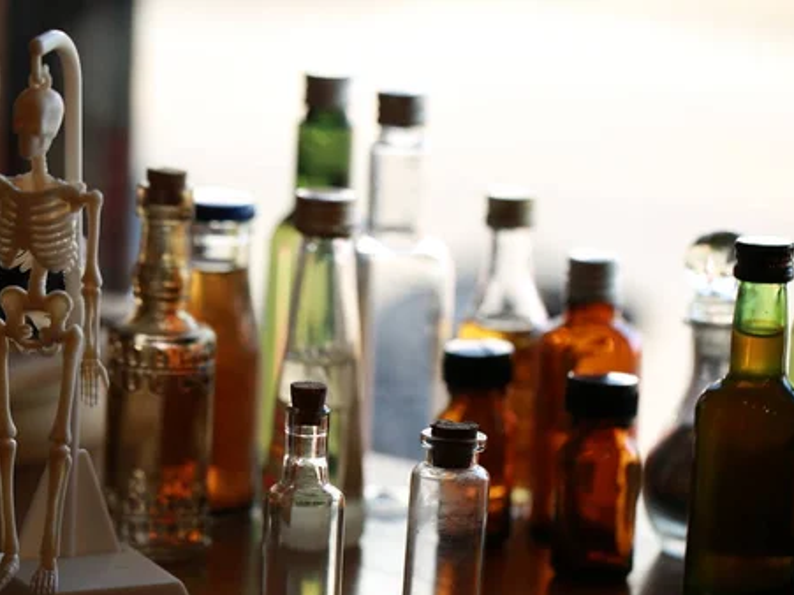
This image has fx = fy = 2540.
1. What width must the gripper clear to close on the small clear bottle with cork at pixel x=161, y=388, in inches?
My estimate is 1.3 inches.
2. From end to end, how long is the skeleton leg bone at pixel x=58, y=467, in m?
I'd put the skeleton leg bone at pixel x=58, y=467 at 0.076 meters.
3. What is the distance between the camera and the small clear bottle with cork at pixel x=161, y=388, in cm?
Its depth is about 79.2 centimeters.
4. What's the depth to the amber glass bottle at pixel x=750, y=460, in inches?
29.3 inches from the camera.
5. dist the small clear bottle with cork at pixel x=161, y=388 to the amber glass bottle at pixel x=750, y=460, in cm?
I get 18.4 centimeters.
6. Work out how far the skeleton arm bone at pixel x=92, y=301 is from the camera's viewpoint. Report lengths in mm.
Somewhere near 716 millimeters.
